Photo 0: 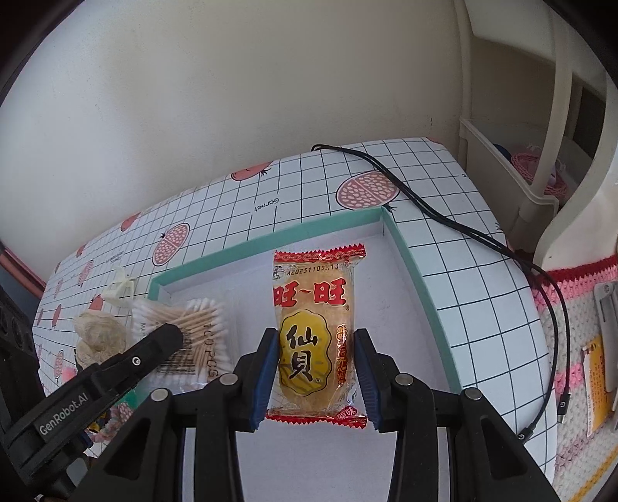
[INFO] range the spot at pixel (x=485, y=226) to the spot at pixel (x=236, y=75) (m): 0.386
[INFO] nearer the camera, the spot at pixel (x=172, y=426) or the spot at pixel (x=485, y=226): spot at pixel (x=172, y=426)
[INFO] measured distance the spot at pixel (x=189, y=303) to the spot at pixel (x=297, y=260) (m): 0.113
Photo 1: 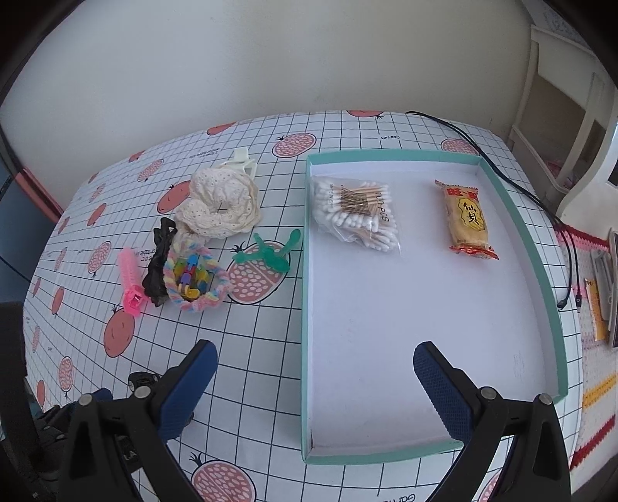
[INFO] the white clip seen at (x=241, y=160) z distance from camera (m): 0.285
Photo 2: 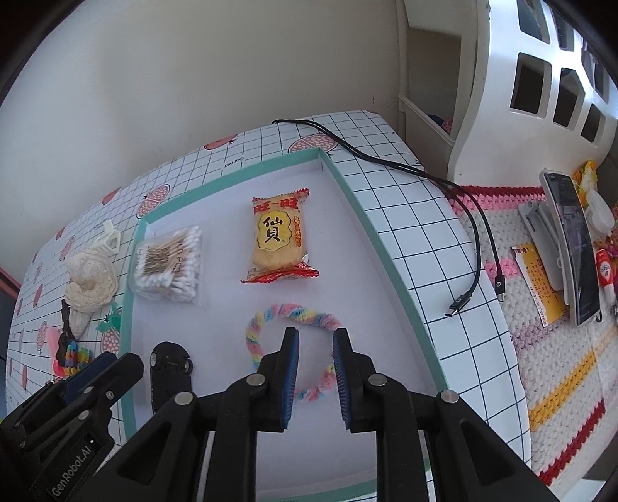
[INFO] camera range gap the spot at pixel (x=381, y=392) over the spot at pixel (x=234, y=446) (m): 0.023
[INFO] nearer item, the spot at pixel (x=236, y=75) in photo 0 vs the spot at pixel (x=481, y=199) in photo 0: spot at pixel (x=481, y=199) in photo 0
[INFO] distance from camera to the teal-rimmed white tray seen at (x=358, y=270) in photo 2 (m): 0.183
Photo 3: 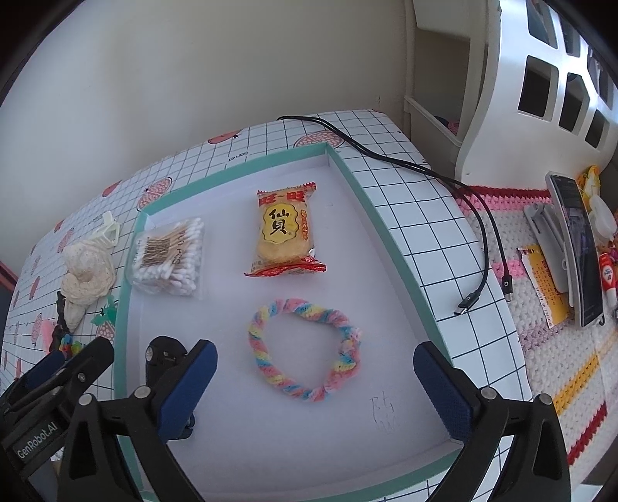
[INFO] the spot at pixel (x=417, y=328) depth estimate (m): 0.140
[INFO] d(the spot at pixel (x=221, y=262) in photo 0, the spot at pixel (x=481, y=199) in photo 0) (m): 0.263
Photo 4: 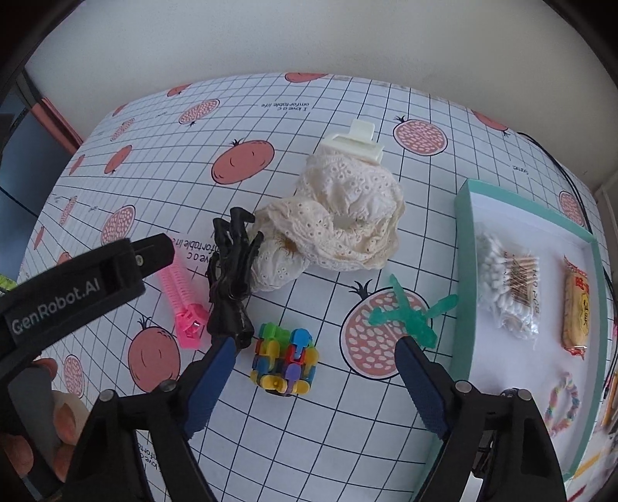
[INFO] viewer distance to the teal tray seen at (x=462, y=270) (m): 0.157
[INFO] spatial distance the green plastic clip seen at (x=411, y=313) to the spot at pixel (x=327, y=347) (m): 0.063
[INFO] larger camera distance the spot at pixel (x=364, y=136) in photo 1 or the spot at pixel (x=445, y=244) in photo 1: spot at pixel (x=364, y=136) in photo 1
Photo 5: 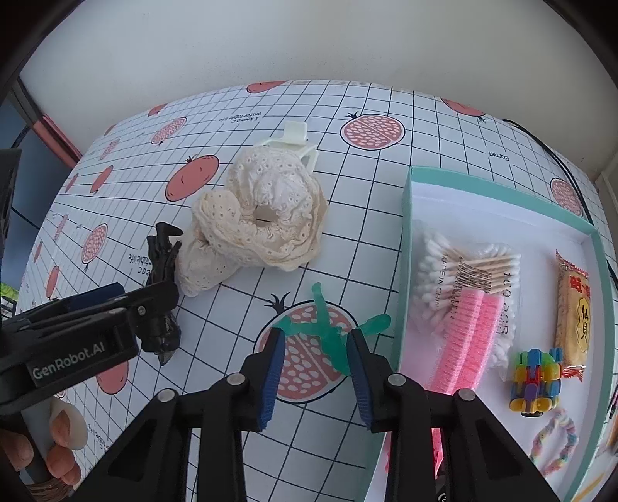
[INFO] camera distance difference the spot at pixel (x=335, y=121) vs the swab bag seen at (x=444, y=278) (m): 0.109
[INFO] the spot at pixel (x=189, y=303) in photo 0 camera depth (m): 0.178
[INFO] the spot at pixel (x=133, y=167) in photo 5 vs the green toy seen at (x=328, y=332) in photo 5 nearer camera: green toy seen at (x=328, y=332) in photo 5
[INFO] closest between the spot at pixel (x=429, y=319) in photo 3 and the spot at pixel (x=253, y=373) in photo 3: spot at pixel (x=429, y=319) in photo 3
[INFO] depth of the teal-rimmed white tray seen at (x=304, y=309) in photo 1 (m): 0.167
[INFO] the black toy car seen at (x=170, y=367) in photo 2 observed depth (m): 0.135
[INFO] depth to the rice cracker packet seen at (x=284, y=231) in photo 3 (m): 0.168
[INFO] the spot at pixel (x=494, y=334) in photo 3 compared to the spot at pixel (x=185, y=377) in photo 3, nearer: spot at pixel (x=185, y=377) in photo 3
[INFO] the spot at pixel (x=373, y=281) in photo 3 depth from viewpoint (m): 0.170
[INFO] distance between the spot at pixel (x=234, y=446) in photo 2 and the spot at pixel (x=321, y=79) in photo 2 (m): 0.502
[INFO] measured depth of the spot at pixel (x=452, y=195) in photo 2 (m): 0.203
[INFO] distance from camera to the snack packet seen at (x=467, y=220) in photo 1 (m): 0.179
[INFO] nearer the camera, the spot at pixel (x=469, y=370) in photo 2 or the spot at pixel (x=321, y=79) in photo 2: spot at pixel (x=469, y=370) in photo 2
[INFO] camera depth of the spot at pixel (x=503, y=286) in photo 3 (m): 0.153
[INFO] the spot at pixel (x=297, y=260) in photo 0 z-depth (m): 0.124
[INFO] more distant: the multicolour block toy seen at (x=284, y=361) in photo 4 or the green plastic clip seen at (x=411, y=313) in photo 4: green plastic clip
